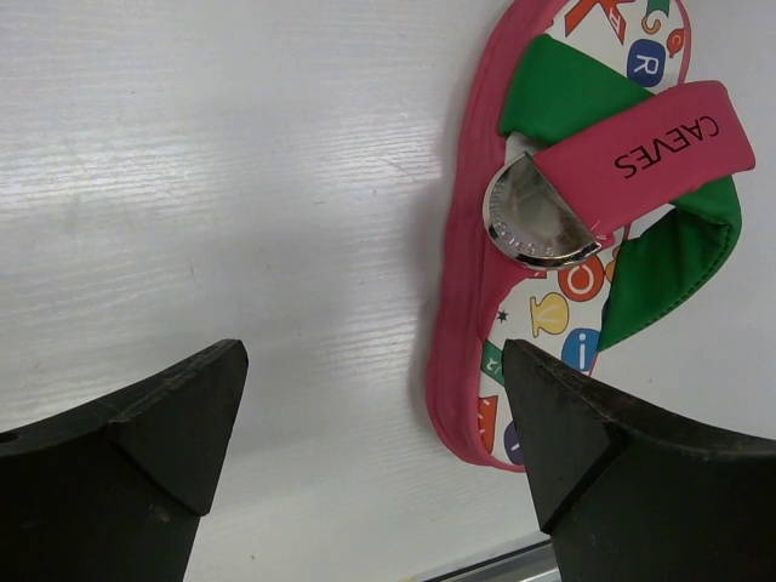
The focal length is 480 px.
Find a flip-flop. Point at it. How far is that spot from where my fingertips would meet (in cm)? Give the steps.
Where the fingertips would meet: at (372, 349), depth ≈ 14.9 cm
Flip-flop: at (572, 72), depth ≈ 19.9 cm
Ahead = object depth − fingertip depth = 19.9 − 14.9 = 5.0 cm
Right of the fingertips ≈ 8.3 cm
Down from the fingertips ≈ -11.2 cm
Distance = √(ahead² + right² + down²) = √(5.0² + 8.3² + (-11.2)²) = 14.8 cm
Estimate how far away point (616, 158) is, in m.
0.185
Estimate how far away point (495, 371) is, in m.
0.222
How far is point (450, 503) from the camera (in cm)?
26.7
